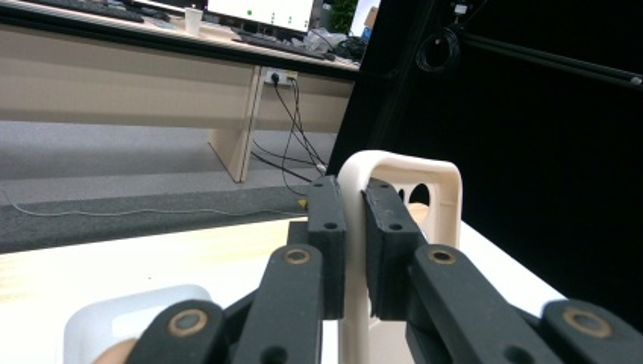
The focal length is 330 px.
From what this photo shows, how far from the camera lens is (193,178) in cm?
183.8

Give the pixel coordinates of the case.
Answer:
(398, 182)

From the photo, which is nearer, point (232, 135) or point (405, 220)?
point (405, 220)

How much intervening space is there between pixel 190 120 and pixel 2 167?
87.7cm

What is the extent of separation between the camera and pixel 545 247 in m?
1.086

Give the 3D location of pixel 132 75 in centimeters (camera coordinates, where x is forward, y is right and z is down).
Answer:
(138.7, -80.0, -45.6)

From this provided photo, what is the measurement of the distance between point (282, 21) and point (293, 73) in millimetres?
446

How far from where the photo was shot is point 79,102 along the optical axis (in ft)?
4.457

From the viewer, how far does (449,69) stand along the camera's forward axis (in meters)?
1.267

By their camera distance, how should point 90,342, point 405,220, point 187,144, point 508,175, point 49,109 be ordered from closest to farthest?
point 405,220
point 90,342
point 508,175
point 49,109
point 187,144

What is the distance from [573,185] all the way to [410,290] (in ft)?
3.980

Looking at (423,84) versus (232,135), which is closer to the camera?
(423,84)

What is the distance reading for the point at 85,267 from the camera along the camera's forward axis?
390 millimetres

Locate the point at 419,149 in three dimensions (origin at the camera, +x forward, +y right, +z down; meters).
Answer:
(1.458, 0.434, -0.147)

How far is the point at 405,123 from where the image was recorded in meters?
1.500

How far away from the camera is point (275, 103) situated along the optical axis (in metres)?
1.735

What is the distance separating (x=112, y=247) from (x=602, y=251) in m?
1.235

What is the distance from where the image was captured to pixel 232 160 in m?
1.910
